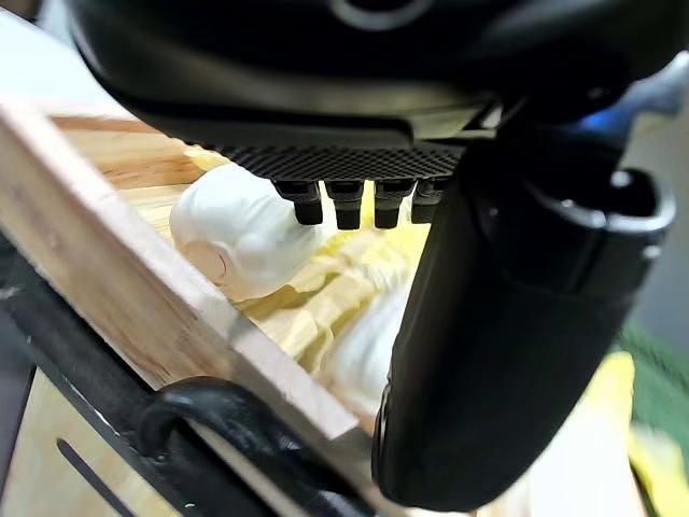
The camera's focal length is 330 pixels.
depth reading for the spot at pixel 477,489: 7.4 cm
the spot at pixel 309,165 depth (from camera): 7.4 cm
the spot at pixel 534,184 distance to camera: 4.7 cm
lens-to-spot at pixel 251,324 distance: 12.4 cm
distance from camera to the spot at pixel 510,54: 4.1 cm
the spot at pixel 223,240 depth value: 16.0 cm
